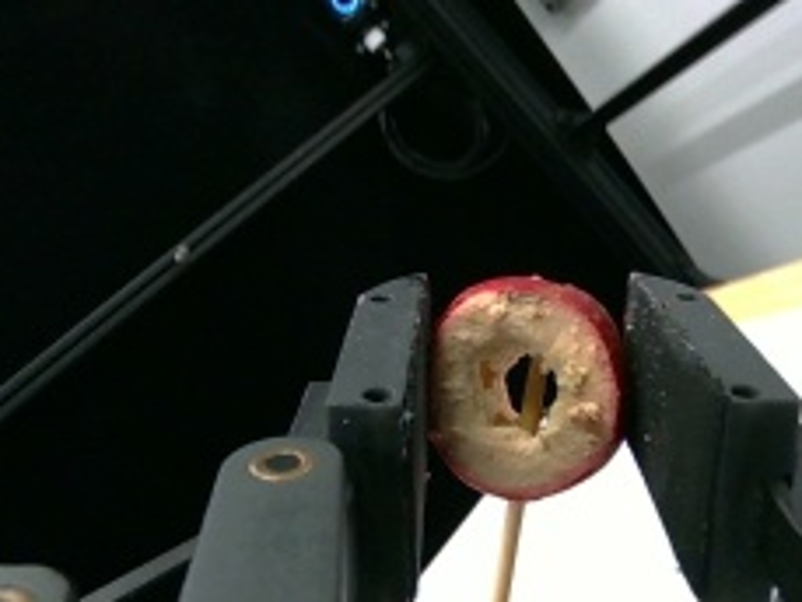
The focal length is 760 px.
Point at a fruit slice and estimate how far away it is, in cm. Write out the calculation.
Location: (520, 320)
Edges: (527, 278), (527, 498)
Size in the image = 498 - 278 = 220 px
Actual size ≈ 2.6 cm
Depth = focal length * actual size / size in the image = 760 * 2.6 / 220 = 9.0 cm
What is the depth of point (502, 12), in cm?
163.4
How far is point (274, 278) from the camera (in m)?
1.415
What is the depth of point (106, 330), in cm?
124.0
